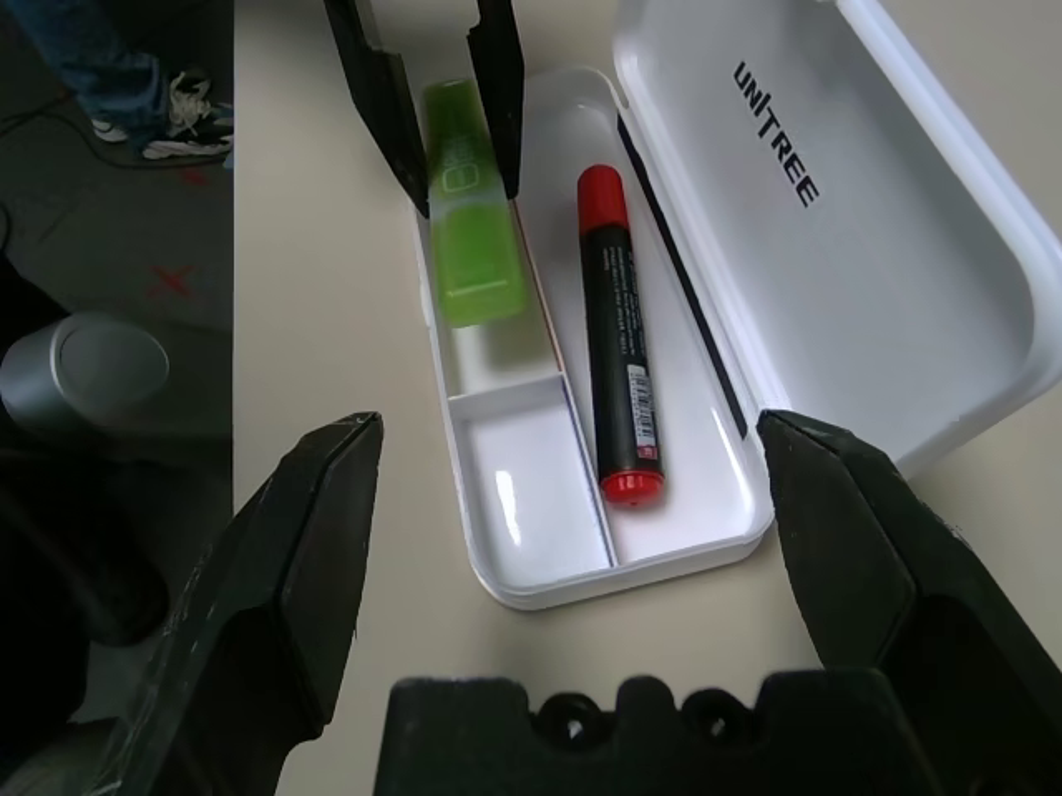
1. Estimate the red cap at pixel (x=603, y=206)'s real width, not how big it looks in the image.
Just about 0.6 in.
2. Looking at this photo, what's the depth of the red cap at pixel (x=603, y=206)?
About 8.8 in from the camera.
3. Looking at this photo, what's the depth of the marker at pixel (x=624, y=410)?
I'd say 7.4 in.
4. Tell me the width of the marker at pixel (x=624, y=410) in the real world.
I'd say 0.6 in.
